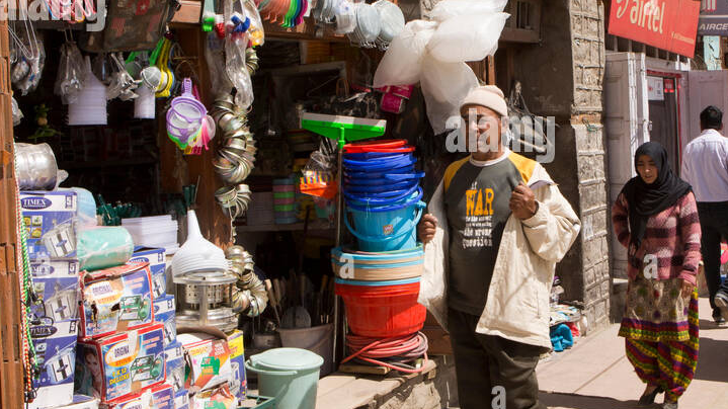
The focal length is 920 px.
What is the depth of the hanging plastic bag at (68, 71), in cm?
428.1
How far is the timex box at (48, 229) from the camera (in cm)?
366.0
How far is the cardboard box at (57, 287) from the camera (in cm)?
363.3
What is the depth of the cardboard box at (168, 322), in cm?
410.2
